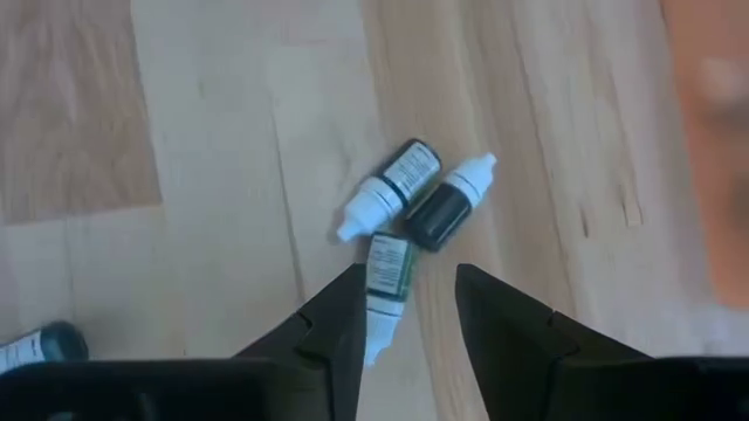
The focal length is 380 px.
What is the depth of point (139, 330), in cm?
13.1
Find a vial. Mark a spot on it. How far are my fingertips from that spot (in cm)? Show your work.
Where the fingertips would meet: at (412, 277), depth ≈ 10.9 cm
Vial: at (386, 193), depth ≈ 14.1 cm
Forward = object depth − fingertip depth = 14.1 − 10.9 = 3.2 cm
Right of the fingertips ≈ -0.6 cm
Down from the fingertips ≈ -2.6 cm
Total distance = √(forward² + right² + down²) = √(3.2² + (-0.6)² + (-2.6)²) = 4.2 cm
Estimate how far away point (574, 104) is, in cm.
19.0
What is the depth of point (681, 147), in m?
0.207
